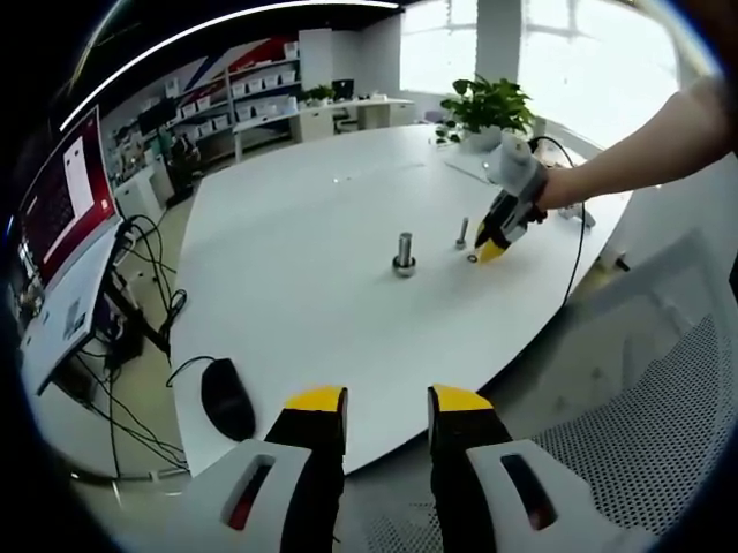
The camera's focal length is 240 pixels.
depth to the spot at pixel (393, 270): 384 mm
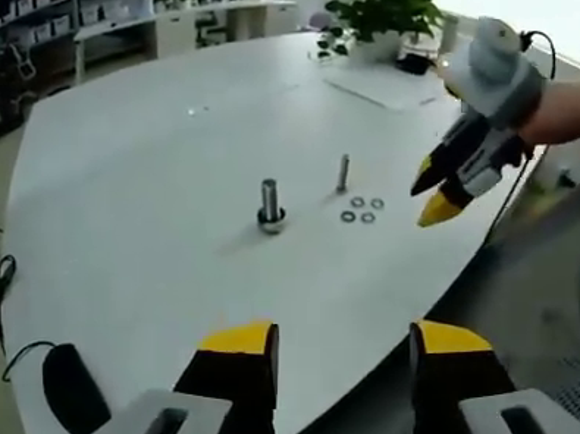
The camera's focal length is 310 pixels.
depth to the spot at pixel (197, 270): 341 mm
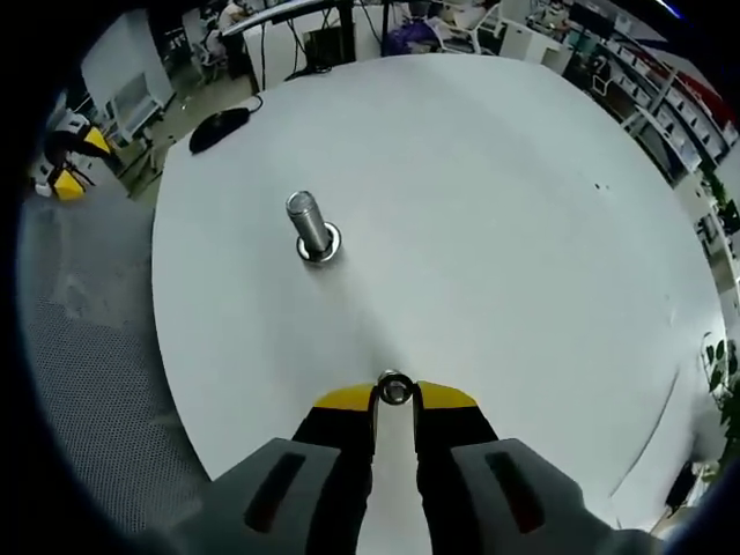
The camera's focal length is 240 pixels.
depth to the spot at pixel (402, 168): 234 mm
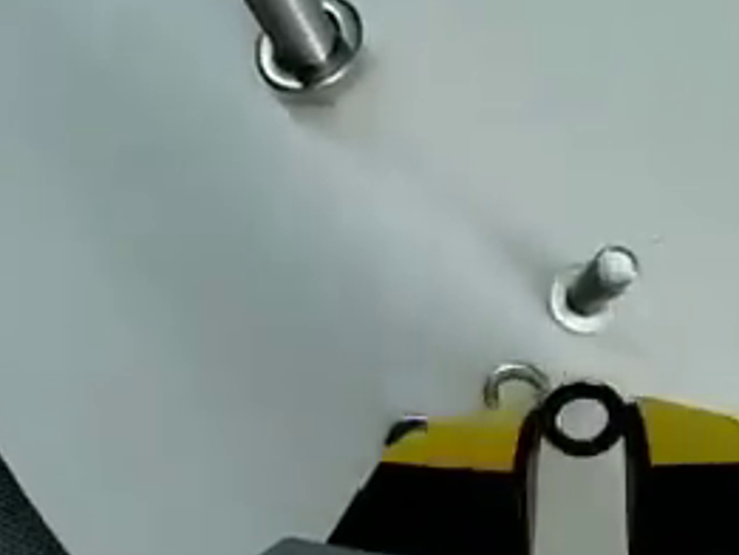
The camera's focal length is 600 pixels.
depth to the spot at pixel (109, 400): 198 mm
